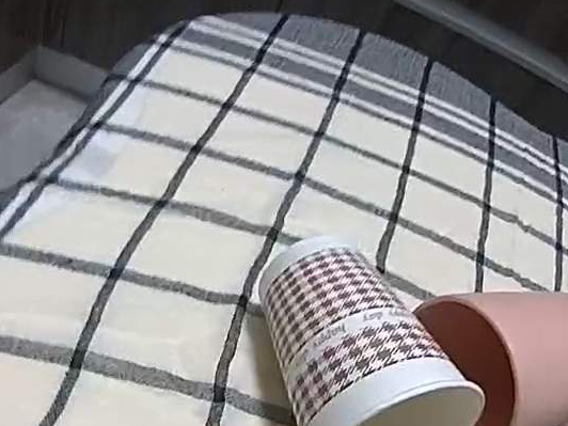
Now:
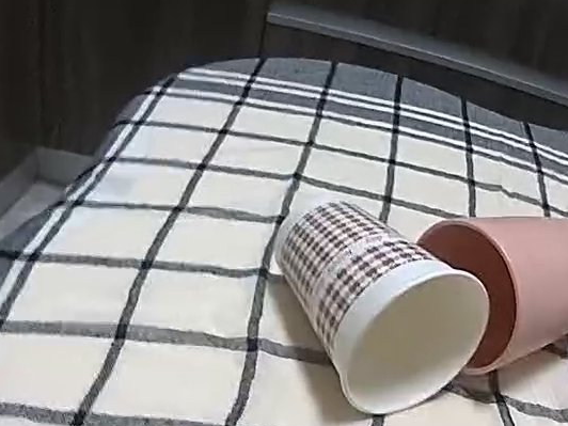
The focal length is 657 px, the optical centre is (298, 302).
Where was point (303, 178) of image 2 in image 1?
[306, 180]
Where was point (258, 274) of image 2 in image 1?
[237, 303]
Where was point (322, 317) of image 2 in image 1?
[299, 393]
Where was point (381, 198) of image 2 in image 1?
[387, 215]
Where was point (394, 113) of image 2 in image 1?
[417, 106]
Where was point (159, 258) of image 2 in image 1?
[131, 267]
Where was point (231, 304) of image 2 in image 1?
[202, 339]
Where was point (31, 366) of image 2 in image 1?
out of view
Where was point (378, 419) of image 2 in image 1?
out of view
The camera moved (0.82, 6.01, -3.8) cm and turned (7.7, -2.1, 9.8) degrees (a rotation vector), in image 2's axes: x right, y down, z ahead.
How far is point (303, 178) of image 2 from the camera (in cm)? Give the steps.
Match in image 1: (306, 180)
Lens distortion: small
With the camera's turn undone = (306, 180) rotated by (-7.7, 2.1, -9.8) degrees = (317, 268)
Shift in y = 268 - 178 = 90 px
Pixels from centre = 268 - 302 = -34 px
Depth = (focal length * move down - pixels from centre * move ahead) / shift = (657 * 6.01 - (-34) * (-3.8)) / 90 = (3948.57 - 129.2) / 90 = 3819.37 / 90 = 42.4 cm
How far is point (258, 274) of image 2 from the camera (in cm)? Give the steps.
Match in image 1: (237, 303)
Lens distortion: small
With the camera's turn undone = (237, 303) rotated by (-7.7, 2.1, -9.8) degrees = (269, 400)
Shift in y = 400 - 274 = 126 px
Pixels from centre = 400 - 302 = 98 px
Depth = (focal length * move down - pixels from centre * move ahead) / shift = (657 * 6.01 - 98 * (-3.8)) / 126 = (3948.57 - (-372.4)) / 126 = 4320.97 / 126 = 34.3 cm
